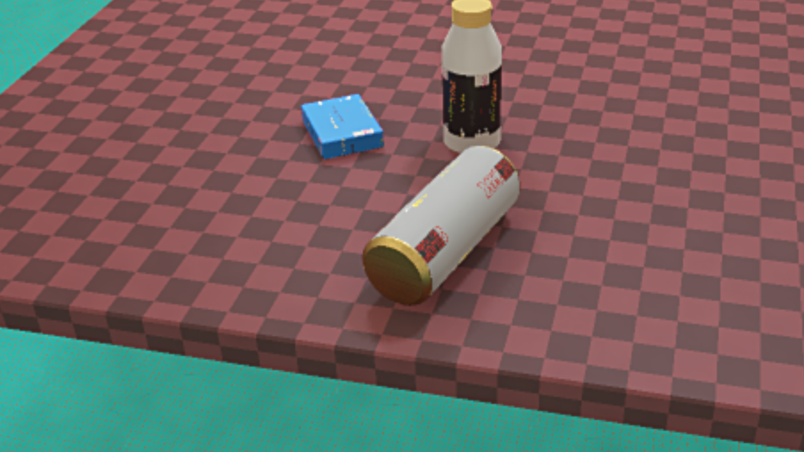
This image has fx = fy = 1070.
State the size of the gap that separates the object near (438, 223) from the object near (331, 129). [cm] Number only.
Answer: 9.5
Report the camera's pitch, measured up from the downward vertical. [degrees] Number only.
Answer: 54
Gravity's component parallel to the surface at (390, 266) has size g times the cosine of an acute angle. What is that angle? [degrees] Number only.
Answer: 0
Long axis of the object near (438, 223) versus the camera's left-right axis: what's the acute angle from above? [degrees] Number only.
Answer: 58
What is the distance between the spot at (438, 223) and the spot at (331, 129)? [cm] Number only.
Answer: 20.2
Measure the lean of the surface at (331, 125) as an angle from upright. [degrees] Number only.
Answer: 90
